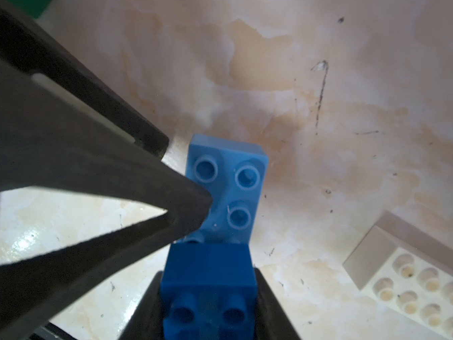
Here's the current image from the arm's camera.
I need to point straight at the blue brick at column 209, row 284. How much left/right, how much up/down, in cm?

left by 0.1 cm, up by 2.1 cm

